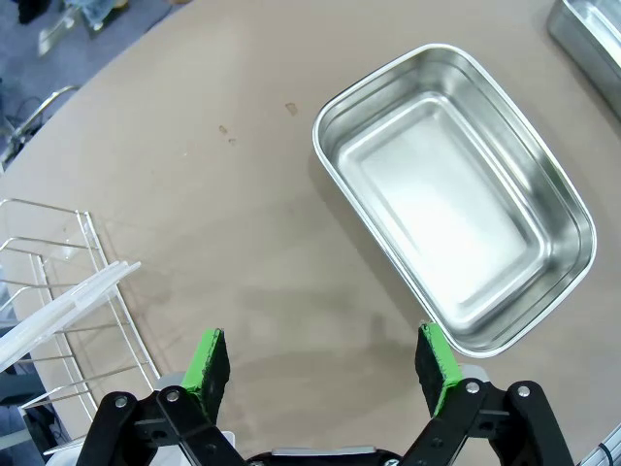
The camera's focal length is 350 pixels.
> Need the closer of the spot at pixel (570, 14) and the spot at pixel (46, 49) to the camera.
spot at pixel (570, 14)
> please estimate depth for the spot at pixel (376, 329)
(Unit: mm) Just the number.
240
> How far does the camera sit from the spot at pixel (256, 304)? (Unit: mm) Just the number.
254
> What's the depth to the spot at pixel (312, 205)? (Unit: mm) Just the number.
257
